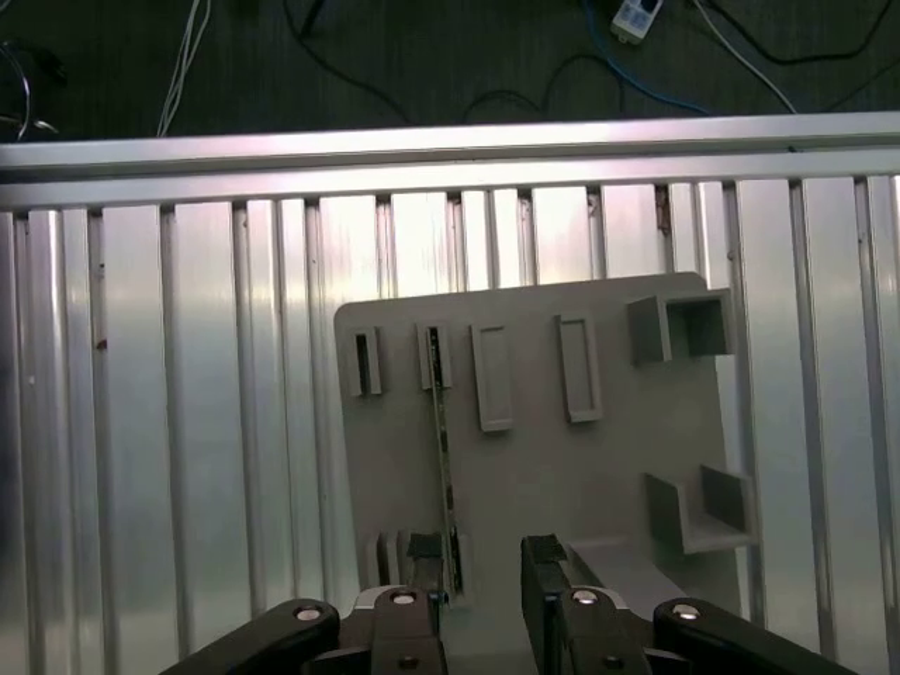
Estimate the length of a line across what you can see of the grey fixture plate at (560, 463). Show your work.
True span ≈ 20.4 cm
Edges: (352, 494), (723, 458)
Span in pixels = √((723 - 352)² + (494 - 458)²) = 373 px
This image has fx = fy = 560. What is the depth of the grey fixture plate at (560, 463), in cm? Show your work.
Distance from the camera = focal length · true span / span in pixels = 560 · 20.4 / 373 = 30.6 cm
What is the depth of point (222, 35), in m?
1.172
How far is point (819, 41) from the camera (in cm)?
122.2
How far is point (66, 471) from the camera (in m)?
0.300
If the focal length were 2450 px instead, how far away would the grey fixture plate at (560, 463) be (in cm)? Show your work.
Distance from the camera = focal length · true span / span in pixels = 2450 · 20.4 / 373 = 134.0 cm
